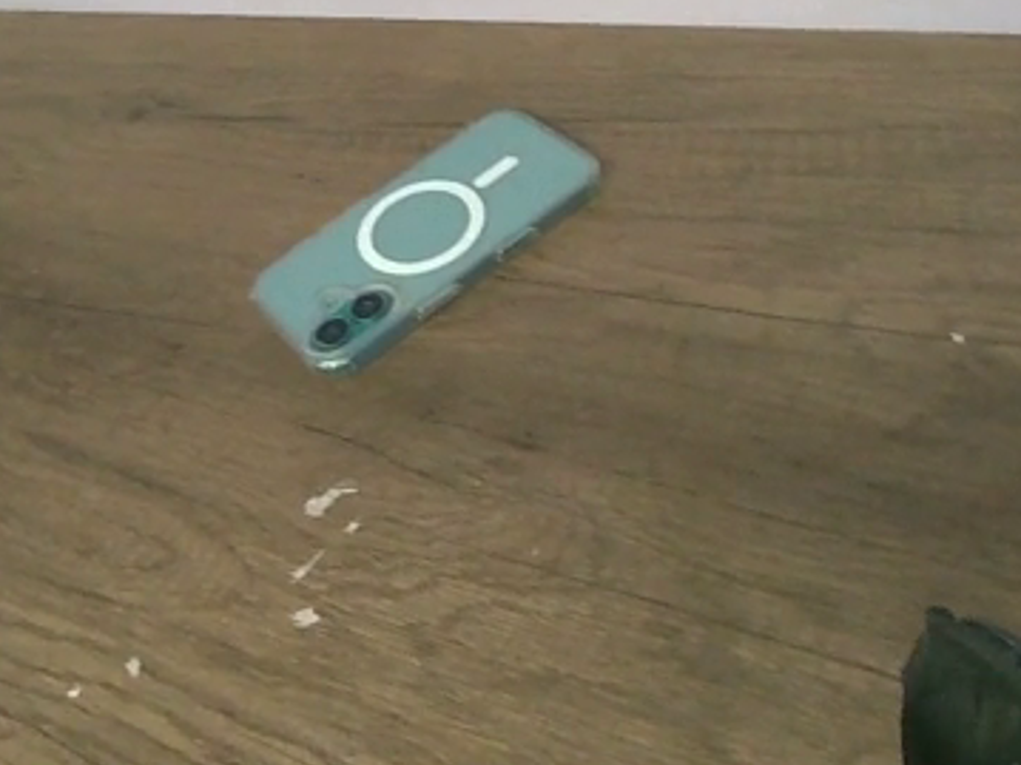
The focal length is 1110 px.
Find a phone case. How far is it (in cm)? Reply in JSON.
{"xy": [419, 240], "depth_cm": 47.2}
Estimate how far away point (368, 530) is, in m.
0.39
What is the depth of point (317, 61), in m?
0.61
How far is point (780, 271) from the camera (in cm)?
41.5
